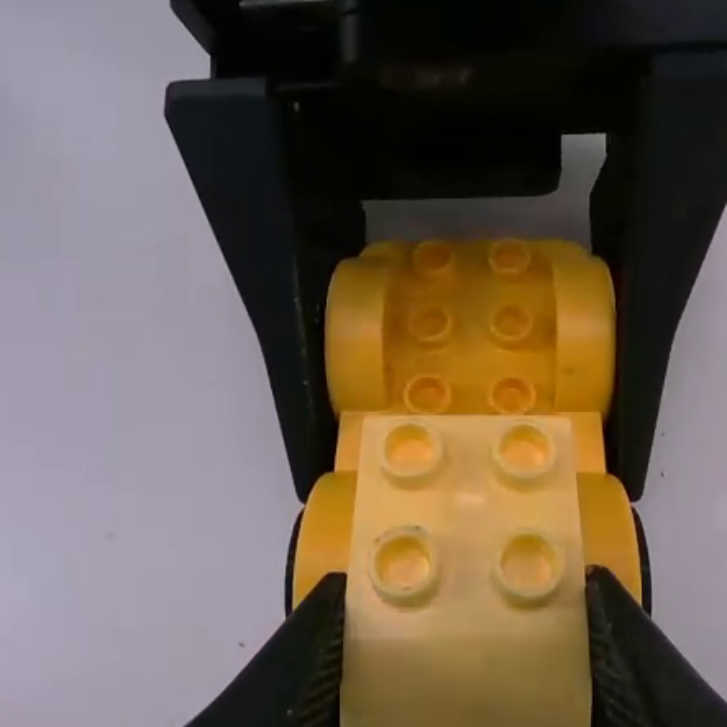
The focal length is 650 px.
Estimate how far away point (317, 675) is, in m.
0.074
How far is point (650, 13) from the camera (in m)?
0.095
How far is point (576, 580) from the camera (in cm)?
8.7
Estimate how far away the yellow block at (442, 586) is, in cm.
8.9
